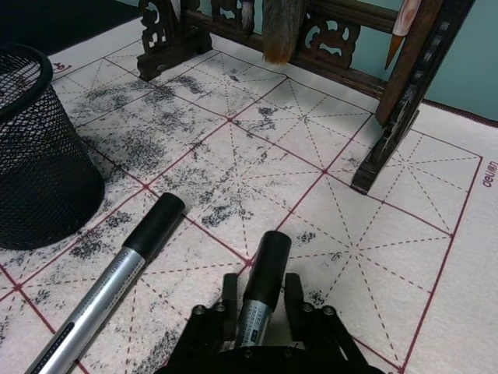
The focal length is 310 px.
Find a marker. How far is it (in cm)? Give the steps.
Position in the image: (145, 241)
Edge pixels: (96, 281), (119, 298)
Apparent size = √((119 - 96)² + (298 - 281)²) = 29 px
True size ≈ 1.6 cm
Distance = focal length · true size / apparent size = 310 · 1.6 / 29 = 17.1 cm
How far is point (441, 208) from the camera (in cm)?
22.5
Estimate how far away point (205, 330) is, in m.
0.129
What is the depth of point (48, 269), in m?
0.192
